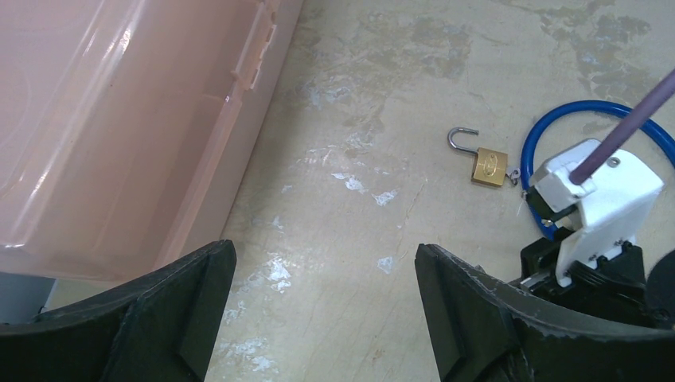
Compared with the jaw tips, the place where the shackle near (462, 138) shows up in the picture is higher.
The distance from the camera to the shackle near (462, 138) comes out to 38.2 centimeters.
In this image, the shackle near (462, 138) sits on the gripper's right.
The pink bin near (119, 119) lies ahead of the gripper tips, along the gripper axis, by 7.6 centimeters.
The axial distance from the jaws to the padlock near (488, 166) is 18.0 centimeters.
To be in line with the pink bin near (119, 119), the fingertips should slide 11.7 centimeters left.
